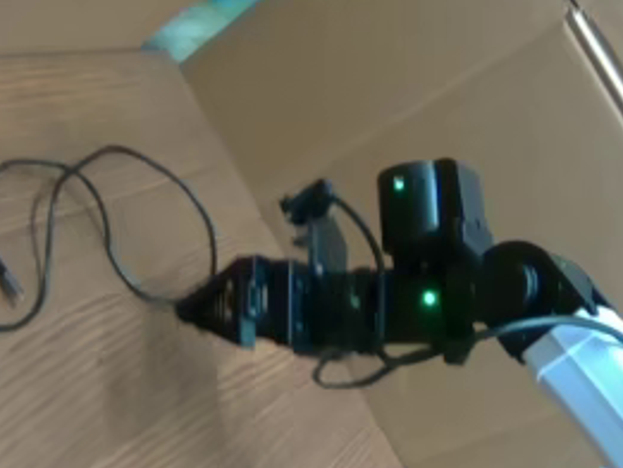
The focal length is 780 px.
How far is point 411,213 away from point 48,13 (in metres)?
0.399

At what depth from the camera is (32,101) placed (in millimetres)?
742

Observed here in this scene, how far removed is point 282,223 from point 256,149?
0.101m

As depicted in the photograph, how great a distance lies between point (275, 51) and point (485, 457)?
0.558 metres

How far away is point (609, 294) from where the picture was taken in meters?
0.876

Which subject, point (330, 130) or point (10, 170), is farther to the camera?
point (330, 130)

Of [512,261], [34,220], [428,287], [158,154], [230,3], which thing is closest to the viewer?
[512,261]

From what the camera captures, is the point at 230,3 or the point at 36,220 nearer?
the point at 36,220

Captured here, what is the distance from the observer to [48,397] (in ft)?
1.967

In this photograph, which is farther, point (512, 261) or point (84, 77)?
point (84, 77)

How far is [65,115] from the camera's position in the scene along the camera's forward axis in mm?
775

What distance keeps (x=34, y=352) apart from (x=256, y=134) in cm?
47.0

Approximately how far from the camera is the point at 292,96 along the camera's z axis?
96.3 centimetres

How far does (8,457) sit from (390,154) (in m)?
0.561

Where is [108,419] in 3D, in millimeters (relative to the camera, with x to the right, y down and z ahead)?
(-172, 157, 640)

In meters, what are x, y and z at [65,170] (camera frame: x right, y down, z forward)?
(-0.240, -0.062, 0.737)

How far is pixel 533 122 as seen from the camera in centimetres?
86.7

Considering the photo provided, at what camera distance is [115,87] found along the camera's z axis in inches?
34.24

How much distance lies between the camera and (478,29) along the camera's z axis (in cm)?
86.7

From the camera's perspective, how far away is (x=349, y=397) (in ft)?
3.213

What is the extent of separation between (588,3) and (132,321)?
1.821 feet

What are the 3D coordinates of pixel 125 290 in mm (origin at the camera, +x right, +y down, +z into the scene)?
(-180, 54, 732)

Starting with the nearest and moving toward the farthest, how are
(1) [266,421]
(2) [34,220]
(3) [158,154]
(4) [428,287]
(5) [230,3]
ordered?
(4) [428,287] < (2) [34,220] < (1) [266,421] < (3) [158,154] < (5) [230,3]
